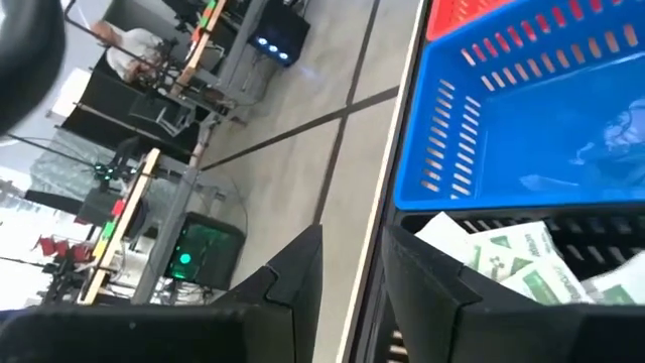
How much do the fingers need to go left or right to get in line with the blue bin located at (525, 136) in mm? Tell me briefly.
For the blue bin located at (525, 136): 108 millimeters right.

After going 40 millimeters forward, am I still short of the blue bin located at (525, 136)? (Y/N)
Y

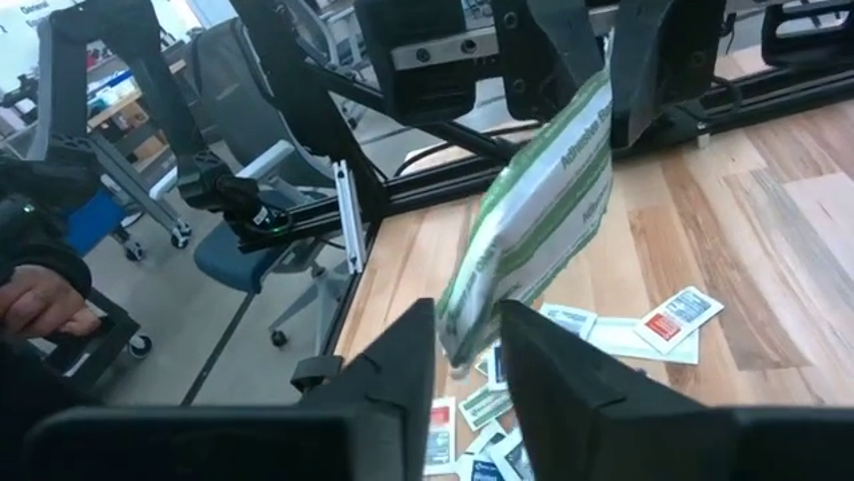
How much do the fingers need to go left or right to get in line with the green-and-white packet located at (543, 202) in mm? Tell me briefly.
For the green-and-white packet located at (543, 202): 18 millimeters right.

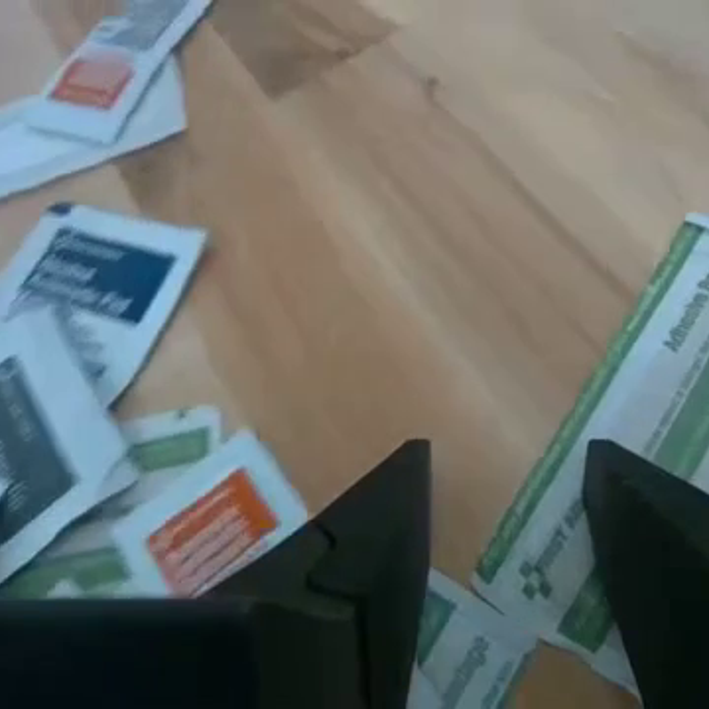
How much do the fingers need to go left or right to get in line with the green-and-white packet located at (473, 643) in mm? Tell me briefly.
For the green-and-white packet located at (473, 643): 8 millimeters left.

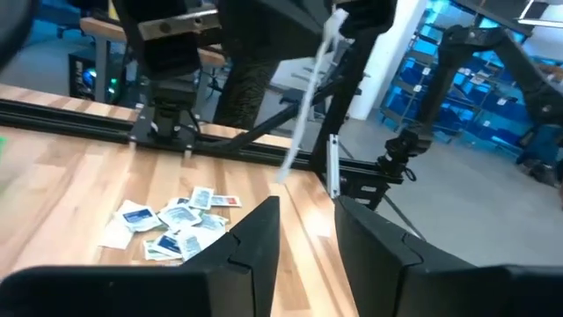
How much do the fingers need to go left or right to get in line with the thin white packet located at (137, 216) in mm? Tell me briefly.
For the thin white packet located at (137, 216): 221 millimeters left.

